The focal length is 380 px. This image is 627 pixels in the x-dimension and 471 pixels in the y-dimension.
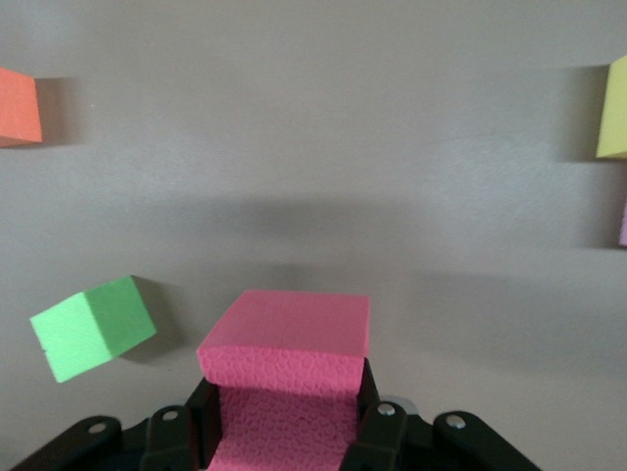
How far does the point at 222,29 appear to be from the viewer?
31.2cm

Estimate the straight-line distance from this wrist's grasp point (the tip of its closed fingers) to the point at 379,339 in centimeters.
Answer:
16.1

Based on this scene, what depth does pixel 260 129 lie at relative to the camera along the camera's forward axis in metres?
0.314

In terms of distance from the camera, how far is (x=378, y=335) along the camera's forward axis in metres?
0.310

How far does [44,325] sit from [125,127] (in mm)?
182

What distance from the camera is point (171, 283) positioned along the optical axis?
346 mm

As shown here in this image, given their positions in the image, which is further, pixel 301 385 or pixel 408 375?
pixel 408 375

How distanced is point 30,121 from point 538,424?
1.675 ft

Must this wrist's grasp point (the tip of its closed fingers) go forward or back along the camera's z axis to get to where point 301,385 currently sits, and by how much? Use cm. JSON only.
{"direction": "back", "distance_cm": 3.5}

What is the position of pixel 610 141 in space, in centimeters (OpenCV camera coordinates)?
(19.5, -6.3, 24.8)

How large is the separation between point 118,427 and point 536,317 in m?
0.284

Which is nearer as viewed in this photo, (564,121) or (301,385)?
(301,385)

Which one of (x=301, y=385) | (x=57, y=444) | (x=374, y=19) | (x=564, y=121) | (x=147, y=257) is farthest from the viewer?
(x=147, y=257)

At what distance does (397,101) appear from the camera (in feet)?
0.947

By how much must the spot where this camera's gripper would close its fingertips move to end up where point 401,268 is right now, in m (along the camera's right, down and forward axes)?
(0.078, -0.035, 0.137)

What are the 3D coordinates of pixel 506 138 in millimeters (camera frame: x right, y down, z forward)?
(139, -72, 275)

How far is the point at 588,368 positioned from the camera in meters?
0.279

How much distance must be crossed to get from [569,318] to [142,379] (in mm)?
374

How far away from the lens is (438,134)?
285mm

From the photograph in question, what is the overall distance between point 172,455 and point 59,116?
0.376 metres

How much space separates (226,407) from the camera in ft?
0.447

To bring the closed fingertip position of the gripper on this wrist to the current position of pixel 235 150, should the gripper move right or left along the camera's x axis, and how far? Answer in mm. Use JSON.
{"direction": "left", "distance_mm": 57}

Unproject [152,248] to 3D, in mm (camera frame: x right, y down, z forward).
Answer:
(-150, 11, 347)

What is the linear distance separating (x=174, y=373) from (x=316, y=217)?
202mm

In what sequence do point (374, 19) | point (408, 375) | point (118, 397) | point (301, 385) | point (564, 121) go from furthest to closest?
point (118, 397)
point (408, 375)
point (374, 19)
point (564, 121)
point (301, 385)

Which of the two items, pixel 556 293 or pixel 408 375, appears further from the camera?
pixel 408 375

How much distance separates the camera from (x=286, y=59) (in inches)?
11.94
